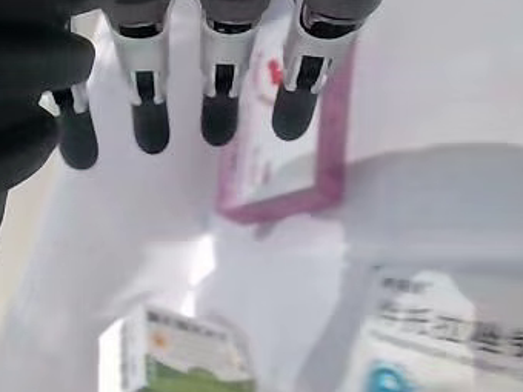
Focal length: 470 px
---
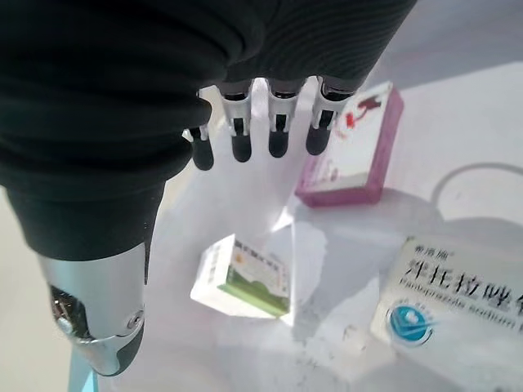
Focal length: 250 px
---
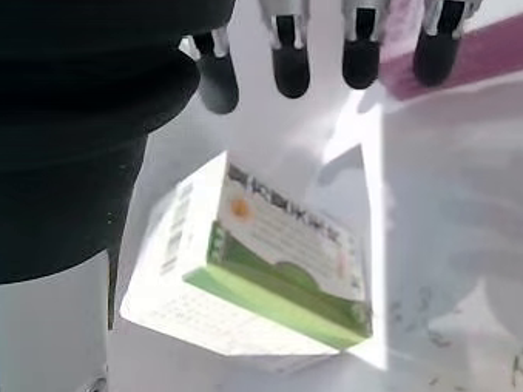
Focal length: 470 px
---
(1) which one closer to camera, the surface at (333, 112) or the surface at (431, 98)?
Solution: The surface at (431, 98).
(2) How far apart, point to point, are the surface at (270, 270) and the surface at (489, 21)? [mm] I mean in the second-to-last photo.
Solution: ~259 mm.
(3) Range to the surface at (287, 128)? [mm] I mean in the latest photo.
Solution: ~221 mm.
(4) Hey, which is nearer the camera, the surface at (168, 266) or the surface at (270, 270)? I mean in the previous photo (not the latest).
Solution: The surface at (270, 270).
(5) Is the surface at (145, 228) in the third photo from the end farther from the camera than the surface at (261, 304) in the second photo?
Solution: Yes.
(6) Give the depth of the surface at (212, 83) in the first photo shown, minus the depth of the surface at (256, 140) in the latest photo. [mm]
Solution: -64 mm.
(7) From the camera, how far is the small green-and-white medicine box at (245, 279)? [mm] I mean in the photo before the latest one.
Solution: ~177 mm.
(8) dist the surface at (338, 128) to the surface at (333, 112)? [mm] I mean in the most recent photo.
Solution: ~11 mm.
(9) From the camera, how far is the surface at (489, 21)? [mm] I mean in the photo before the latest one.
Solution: ~191 mm.
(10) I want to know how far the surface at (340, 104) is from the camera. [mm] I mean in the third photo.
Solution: ~210 mm.
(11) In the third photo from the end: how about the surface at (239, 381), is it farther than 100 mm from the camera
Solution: Yes.
